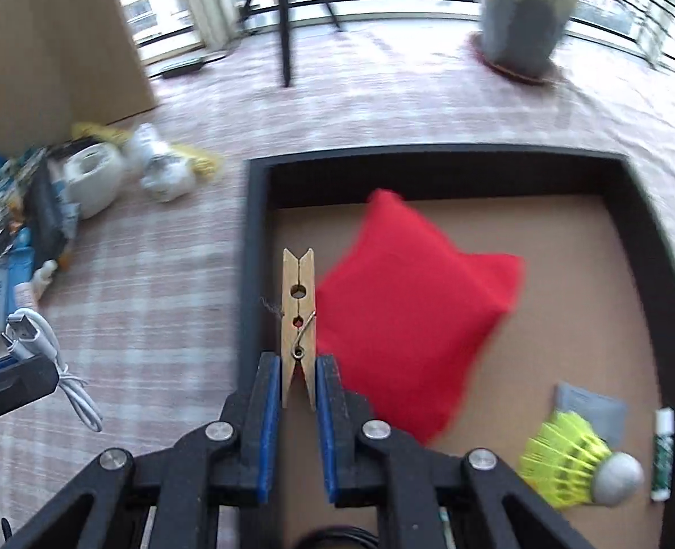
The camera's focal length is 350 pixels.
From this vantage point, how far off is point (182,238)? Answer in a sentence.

The camera is 24.9 cm from point (182,238).

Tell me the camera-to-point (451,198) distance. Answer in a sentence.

It's 25.2 cm away.

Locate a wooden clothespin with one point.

(298,314)

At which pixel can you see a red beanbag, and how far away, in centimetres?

(416,314), 16.7 cm

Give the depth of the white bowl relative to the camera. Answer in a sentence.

There isn't a white bowl in this view.

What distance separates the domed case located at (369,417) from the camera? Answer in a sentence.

I can't spot any domed case.

